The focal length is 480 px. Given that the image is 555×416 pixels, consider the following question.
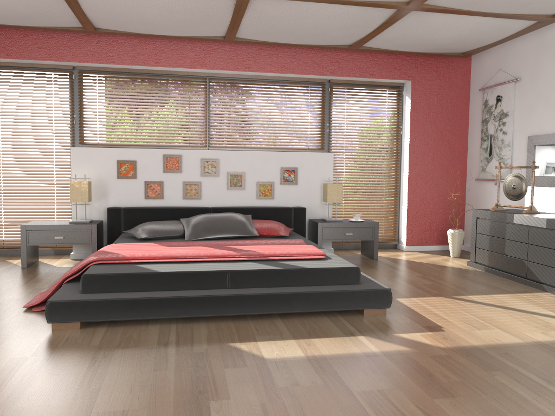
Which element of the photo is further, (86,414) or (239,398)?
(239,398)

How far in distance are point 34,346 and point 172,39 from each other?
3.75 meters

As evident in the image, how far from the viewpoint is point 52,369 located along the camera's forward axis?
231cm

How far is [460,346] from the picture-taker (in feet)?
8.85

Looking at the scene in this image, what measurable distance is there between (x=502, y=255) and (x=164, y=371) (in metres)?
3.52

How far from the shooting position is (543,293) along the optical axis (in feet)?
12.9

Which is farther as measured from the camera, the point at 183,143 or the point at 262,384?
the point at 183,143

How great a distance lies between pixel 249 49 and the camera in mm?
5460

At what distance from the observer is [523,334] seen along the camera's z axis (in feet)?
9.56

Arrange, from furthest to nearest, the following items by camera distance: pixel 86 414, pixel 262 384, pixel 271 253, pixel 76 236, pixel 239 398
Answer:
pixel 76 236 > pixel 271 253 > pixel 262 384 > pixel 239 398 > pixel 86 414

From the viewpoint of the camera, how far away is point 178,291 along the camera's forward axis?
3105mm

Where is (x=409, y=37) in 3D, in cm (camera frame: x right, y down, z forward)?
(133, -172, 484)

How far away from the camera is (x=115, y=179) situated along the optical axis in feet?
17.0

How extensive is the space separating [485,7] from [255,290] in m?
3.02

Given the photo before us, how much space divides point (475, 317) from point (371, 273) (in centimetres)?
147

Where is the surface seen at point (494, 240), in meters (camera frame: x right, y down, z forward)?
(2.11, 0.32, 4.68)

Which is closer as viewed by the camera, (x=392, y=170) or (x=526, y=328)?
(x=526, y=328)

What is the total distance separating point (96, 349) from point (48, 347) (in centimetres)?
27

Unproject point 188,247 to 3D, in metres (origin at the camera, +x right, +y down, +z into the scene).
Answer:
(-0.70, 0.31, 3.77)

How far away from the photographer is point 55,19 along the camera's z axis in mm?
4486

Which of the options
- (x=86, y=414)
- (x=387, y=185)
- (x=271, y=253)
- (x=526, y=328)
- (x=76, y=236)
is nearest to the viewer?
(x=86, y=414)

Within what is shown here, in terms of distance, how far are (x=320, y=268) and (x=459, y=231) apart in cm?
286

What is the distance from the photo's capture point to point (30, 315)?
316cm
